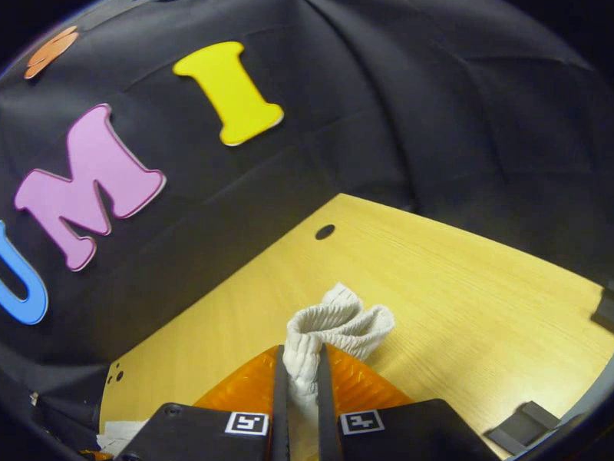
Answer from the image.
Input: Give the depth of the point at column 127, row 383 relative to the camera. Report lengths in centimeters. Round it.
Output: Approximately 45 cm
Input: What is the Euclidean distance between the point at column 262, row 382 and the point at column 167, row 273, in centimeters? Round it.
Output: Approximately 60 cm
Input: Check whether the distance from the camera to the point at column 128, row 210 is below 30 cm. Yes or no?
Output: No
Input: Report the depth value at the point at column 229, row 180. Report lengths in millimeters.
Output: Approximately 568 mm
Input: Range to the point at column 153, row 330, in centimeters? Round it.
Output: Approximately 60 cm
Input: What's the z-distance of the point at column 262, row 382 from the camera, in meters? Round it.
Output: Approximately 0.09 m
